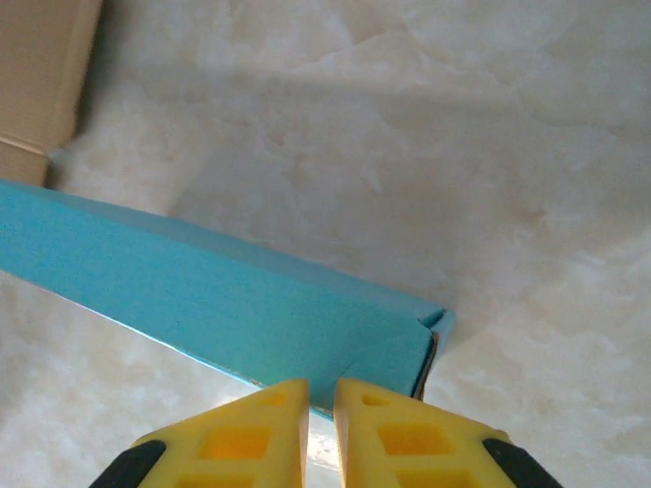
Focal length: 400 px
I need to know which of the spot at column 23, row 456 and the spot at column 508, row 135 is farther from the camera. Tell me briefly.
Looks like the spot at column 23, row 456.

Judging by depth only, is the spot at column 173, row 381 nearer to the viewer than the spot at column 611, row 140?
No.

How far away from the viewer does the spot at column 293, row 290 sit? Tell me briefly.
Its depth is about 10.9 cm.

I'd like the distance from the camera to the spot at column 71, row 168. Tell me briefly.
Maybe 31.5 cm.

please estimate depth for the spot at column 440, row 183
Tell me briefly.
The camera is 21.8 cm from the spot at column 440, row 183.

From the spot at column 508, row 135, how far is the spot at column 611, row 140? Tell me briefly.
It's about 4.7 cm.

